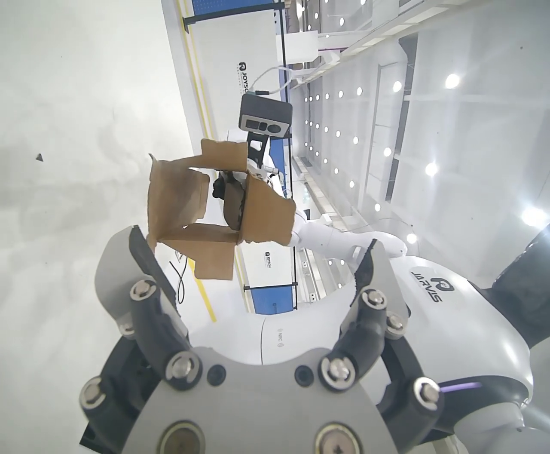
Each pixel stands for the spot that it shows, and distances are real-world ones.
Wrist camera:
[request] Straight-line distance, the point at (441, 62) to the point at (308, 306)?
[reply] 519.5 centimetres.
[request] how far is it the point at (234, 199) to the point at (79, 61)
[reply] 28.2 centimetres.
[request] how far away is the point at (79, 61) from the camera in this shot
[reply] 24.5 centimetres.
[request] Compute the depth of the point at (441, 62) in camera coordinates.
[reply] 327.2 centimetres.
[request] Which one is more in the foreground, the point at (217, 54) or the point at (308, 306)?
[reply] The point at (308, 306).
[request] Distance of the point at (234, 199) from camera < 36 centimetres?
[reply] Yep.
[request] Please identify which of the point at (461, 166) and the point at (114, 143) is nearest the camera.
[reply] The point at (114, 143).
